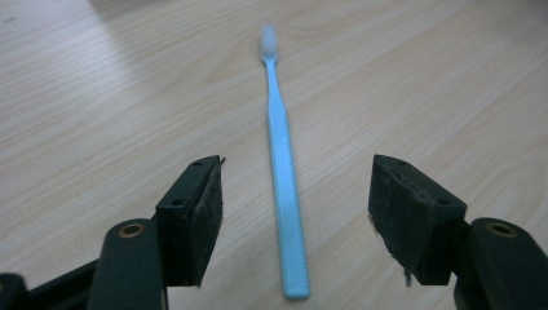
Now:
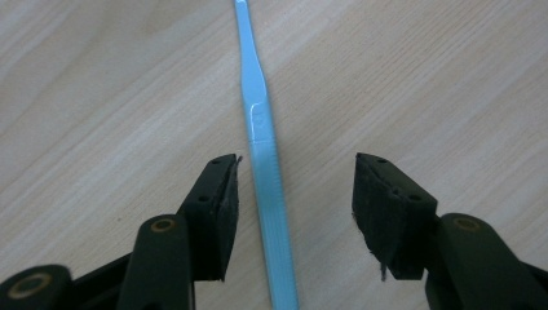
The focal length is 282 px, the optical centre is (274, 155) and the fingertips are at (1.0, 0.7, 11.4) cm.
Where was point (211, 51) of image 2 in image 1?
[248, 94]
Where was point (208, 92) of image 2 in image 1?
[244, 116]
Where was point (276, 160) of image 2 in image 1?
[289, 159]
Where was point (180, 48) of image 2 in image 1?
[227, 91]
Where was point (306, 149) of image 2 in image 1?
[315, 156]
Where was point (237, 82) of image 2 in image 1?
[264, 111]
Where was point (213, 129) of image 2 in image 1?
[243, 138]
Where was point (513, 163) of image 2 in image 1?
[486, 178]
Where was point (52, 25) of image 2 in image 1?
[147, 75]
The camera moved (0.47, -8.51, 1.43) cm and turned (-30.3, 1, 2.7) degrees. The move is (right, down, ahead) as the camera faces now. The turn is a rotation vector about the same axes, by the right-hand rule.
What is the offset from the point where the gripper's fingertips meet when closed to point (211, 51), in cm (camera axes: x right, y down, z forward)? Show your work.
Same point in image 1: (248, 94)
Lens distortion: small
Corrected for the turn = (248, 94) rotated by (30.3, -1, -2.7) degrees = (225, -102)
Parallax in y = -102 - 51 = -153 px
Pixels from centre = -102 - 155 = -257 px
Depth = (focal length * move down - pixels from centre * move ahead) / parallax = (282 * (-8.51) - (-257) * 1.43) / (-153) = (-2399.82 - (-367.51)) / (-153) = -2032.31 / (-153) = 13.3 cm
Right of the camera = (x - centre x) * depth / focal length = (211 - 274) * 13.3 / 282 = -3.0 cm
Down from the camera = (y - centre y) * depth / focal length = (51 - 155) * 13.3 / 282 = -4.9 cm
Offset = (right, down, depth) - fingertips = (-3.0, -4.9, 13.3) - (1.0, 0.7, 11.4) = (-4.0, -5.6, 1.9) cm
Is that point where the fingertips would close? no
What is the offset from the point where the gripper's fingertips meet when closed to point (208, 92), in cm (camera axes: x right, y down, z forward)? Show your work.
Same point in image 1: (244, 116)
Lens distortion: small
Corrected for the turn = (244, 116) rotated by (30.3, -1, -2.7) degrees = (224, -65)
Parallax in y = -65 - 92 = -157 px
Pixels from centre = -65 - 155 = -220 px
Depth = (focal length * move down - pixels from centre * move ahead) / parallax = (282 * (-8.51) - (-220) * 1.43) / (-157) = (-2399.82 - (-314.6)) / (-157) = -2085.22 / (-157) = 13.3 cm
Right of the camera = (x - centre x) * depth / focal length = (208 - 274) * 13.3 / 282 = -3.1 cm
Down from the camera = (y - centre y) * depth / focal length = (92 - 155) * 13.3 / 282 = -3.0 cm
Offset = (right, down, depth) - fingertips = (-3.1, -3.0, 13.3) - (1.0, 0.7, 11.4) = (-4.1, -3.7, 1.9) cm
Is that point where the fingertips would close? no
